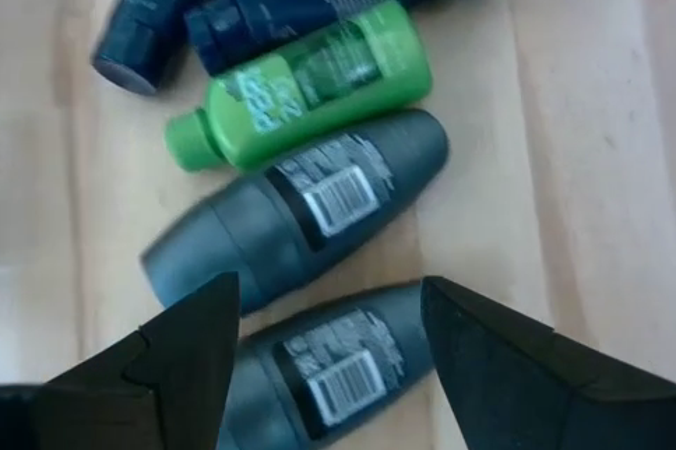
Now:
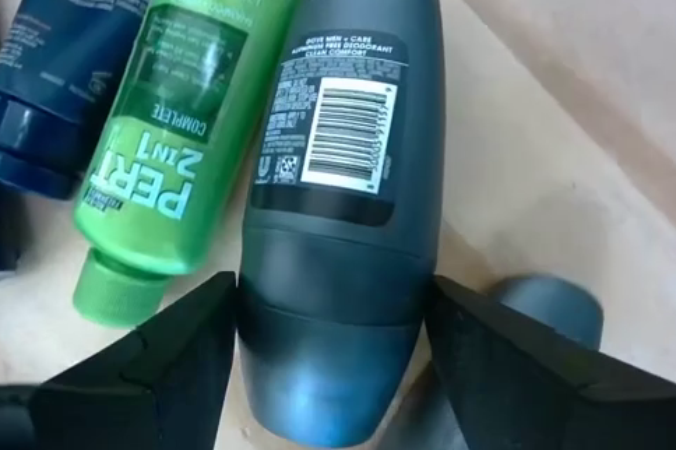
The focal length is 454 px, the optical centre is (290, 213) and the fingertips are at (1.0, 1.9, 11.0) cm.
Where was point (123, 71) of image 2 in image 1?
[302, 36]
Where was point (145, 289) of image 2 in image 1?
[208, 155]
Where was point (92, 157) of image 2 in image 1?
[247, 62]
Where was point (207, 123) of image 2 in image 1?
[319, 101]
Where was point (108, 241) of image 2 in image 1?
[214, 112]
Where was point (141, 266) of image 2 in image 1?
[220, 140]
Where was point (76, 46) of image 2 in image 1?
[293, 7]
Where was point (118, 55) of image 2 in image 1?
[307, 26]
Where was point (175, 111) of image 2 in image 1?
[308, 79]
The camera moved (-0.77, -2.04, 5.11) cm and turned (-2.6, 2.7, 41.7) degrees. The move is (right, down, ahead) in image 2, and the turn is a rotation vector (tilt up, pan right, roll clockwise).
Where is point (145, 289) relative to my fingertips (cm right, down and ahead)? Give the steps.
Same point in image 1: (208, 155)
Lens distortion: small
Without the rotation = (208, 155) rotated by (2.6, -2.7, -41.7) degrees = (162, 213)
Shift in y = 213 − 289 = -76 px
Pixels from centre = 213 − 213 = 0 px
Depth = (focal length × move down − pixels from centre × move ahead) ÷ shift = (454 × (-2.04) − 0 × 5.11) ÷ (-76) = (-926.16 − 0) ÷ (-76) = -926.16 ÷ (-76) = 12.2 cm
Right of the camera = (x − centre x) × depth ÷ focal length = (145 − 290) × 12.2 ÷ 454 = -3.9 cm
Down from the camera = (y − centre y) × depth ÷ focal length = (289 − 213) × 12.2 ÷ 454 = 2.0 cm
From the fingertips = (right, down, depth) − fingertips = (-3.9, 2.0, 12.2) − (1.0, 1.9, 11.0) = (-4.9, 0.1, 1.2) cm
Between the fingers? maybe
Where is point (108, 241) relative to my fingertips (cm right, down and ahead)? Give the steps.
Same point in image 1: (214, 112)
Lens distortion: small
Without the rotation = (214, 112) rotated by (2.6, -2.7, -41.7) degrees = (137, 176)
Shift in y = 176 − 241 = -65 px
Pixels from centre = 176 − 213 = -37 px
Depth = (focal length × move down − pixels from centre × move ahead) ÷ shift = (454 × (-2.04) − (-37) × 5.11) ÷ (-65) = (-926.16 − (-189.07)) ÷ (-65) = -737.09 ÷ (-65) = 11.3 cm
Right of the camera = (x − centre x) × depth ÷ focal length = (108 − 290) × 11.3 ÷ 454 = -4.5 cm
Down from the camera = (y − centre y) × depth ÷ focal length = (241 − 213) × 11.3 ÷ 454 = 0.7 cm
From the fingertips = (right, down, depth) − fingertips = (-4.5, 0.7, 11.3) − (1.0, 1.9, 11.0) = (-5.5, -1.2, 0.3) cm
Between the fingers? no
